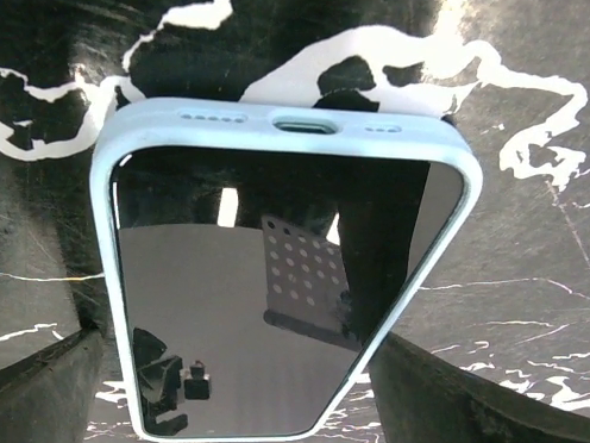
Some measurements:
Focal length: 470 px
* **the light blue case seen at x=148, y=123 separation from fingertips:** 84 millimetres
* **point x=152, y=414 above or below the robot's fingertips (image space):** below
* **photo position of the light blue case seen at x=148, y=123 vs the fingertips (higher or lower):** higher
